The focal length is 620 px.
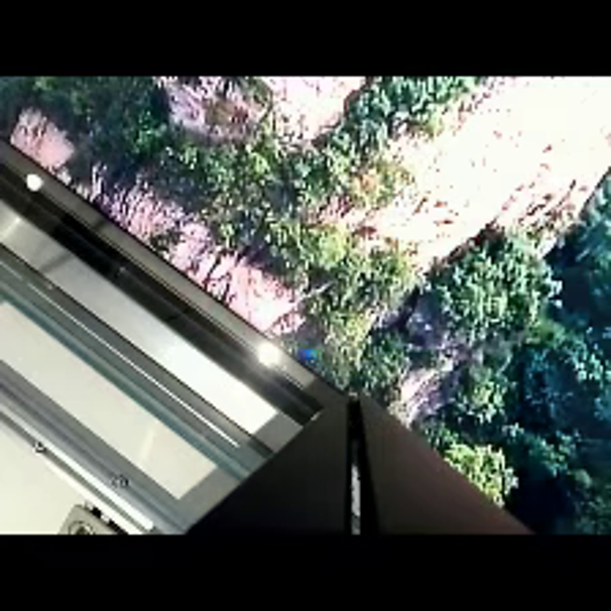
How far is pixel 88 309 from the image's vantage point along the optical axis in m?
0.351

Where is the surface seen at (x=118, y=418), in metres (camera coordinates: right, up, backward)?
(-0.086, -0.046, -0.366)

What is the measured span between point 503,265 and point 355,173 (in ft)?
0.269

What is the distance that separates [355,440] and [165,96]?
0.226 m

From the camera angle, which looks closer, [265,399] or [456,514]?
[456,514]

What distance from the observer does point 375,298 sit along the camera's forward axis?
0.311 meters

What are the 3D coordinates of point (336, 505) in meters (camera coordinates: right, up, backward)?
(0.012, -0.029, -0.108)

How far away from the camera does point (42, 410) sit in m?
0.376

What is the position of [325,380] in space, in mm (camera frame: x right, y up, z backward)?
(32, -22, -329)

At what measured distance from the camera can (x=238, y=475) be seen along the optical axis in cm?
35.8

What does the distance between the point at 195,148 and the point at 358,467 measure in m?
0.211

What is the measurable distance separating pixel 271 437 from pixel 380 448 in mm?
221

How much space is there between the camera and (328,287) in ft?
1.032

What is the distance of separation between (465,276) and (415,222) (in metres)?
0.035

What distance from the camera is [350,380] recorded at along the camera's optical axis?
12.83 inches

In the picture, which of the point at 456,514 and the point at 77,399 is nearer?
the point at 456,514

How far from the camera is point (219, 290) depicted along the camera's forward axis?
12.93 inches

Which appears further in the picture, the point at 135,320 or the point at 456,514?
the point at 135,320

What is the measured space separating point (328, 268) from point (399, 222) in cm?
4.1

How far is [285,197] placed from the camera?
306 millimetres

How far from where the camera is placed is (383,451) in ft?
0.419
